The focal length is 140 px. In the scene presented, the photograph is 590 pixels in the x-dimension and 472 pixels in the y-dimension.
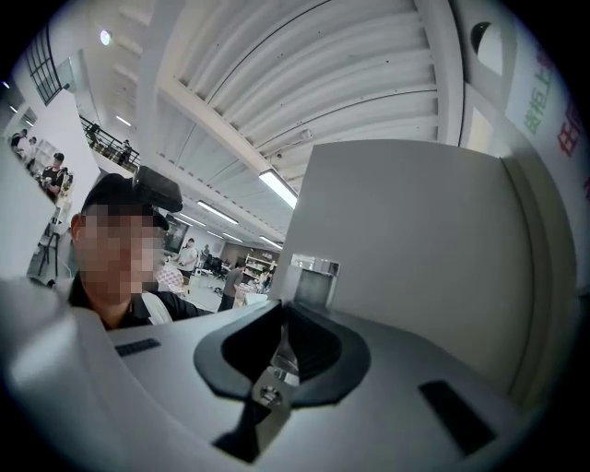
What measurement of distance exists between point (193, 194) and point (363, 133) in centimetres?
359.3

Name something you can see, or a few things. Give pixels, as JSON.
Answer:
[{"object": "thin metal lip", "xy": [287, 360]}, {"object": "locker door", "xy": [416, 248]}]

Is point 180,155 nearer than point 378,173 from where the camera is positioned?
No

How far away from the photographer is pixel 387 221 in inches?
3.88

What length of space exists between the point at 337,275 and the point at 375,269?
3.0 cm

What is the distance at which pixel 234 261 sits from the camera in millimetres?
4969

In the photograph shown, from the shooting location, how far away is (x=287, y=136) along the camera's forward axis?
1.247 metres

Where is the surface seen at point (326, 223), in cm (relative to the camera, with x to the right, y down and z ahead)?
(3.3, -1.1, 11.9)

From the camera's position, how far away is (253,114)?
1.066 m

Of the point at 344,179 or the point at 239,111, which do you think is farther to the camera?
the point at 239,111

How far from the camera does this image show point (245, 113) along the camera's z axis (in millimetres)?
1065

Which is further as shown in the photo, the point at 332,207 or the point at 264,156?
the point at 264,156

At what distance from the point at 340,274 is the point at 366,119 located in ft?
4.458

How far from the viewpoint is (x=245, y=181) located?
7.403 feet

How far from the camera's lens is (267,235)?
4366 millimetres

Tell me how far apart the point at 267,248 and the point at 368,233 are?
4.793m

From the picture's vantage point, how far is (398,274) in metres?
0.086

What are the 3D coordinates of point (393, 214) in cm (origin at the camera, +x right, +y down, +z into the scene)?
(8.5, -1.8, 9.8)
